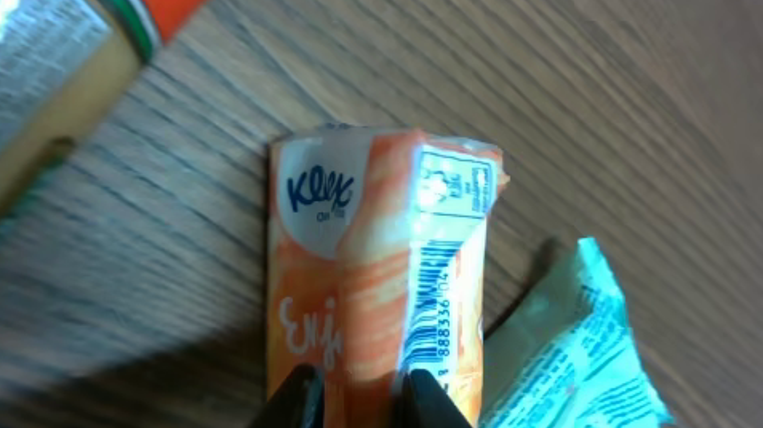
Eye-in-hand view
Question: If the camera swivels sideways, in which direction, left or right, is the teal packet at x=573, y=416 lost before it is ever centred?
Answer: Left

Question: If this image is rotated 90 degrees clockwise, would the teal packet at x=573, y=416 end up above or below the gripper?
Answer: Below

